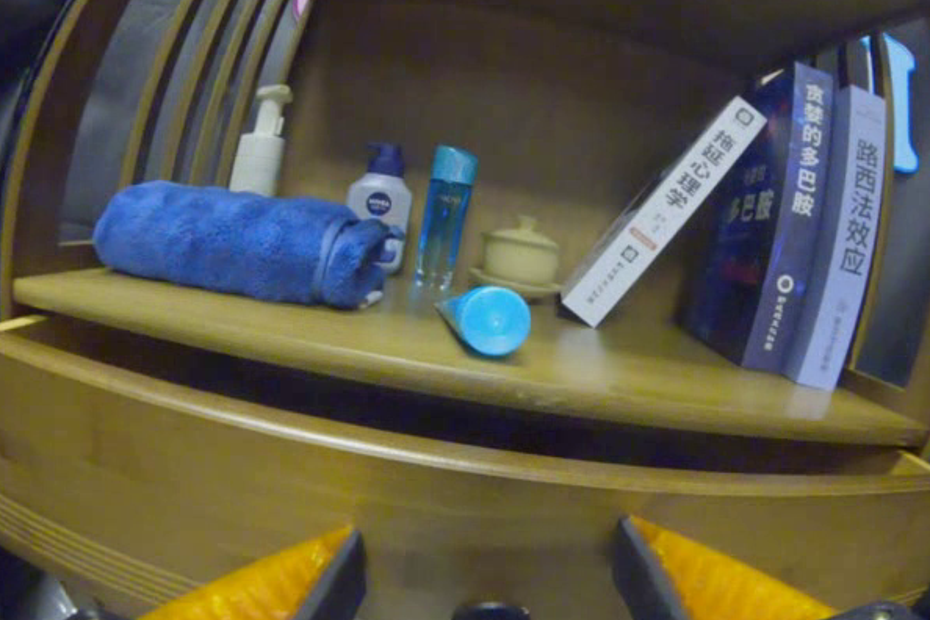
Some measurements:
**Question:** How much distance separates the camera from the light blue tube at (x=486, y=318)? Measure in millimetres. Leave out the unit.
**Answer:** 214

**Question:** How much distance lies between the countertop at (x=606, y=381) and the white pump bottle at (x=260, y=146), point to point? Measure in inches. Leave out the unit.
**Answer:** 14.8

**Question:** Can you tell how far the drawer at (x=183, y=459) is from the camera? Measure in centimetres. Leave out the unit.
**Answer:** 13.6

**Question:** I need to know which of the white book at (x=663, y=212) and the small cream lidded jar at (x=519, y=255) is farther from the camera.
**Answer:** small cream lidded jar

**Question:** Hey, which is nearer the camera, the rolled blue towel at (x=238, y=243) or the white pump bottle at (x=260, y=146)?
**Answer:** rolled blue towel

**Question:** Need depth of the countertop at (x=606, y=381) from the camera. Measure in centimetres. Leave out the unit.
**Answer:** 23.0

